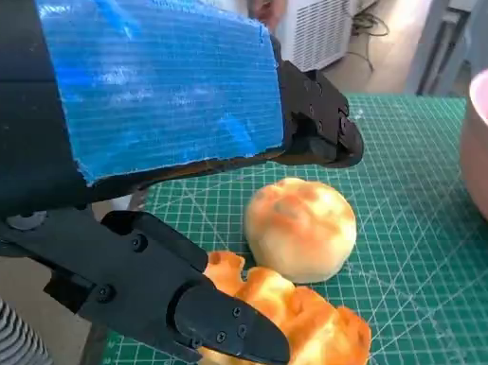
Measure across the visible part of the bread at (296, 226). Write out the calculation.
Real size ≈ 7.4 cm
Edge pixels: (249, 203), (350, 253)
Apparent size = √((350 − 249)² + (253 − 203)²) = 113 px
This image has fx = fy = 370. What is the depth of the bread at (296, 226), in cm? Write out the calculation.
Depth = focal length × real size / apparent size = 370 × 7.4 / 113 = 24.2 cm
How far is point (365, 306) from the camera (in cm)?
24.5
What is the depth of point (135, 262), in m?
0.081
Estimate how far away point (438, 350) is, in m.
0.228
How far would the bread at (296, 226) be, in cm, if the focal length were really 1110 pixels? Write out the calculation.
Depth = focal length × real size / apparent size = 1110 × 7.4 / 113 = 72.7 cm
